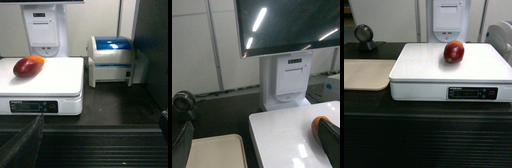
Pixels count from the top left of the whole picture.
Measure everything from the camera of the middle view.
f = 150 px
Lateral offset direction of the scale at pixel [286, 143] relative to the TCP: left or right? right
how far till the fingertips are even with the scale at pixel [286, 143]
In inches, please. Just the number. 8.6
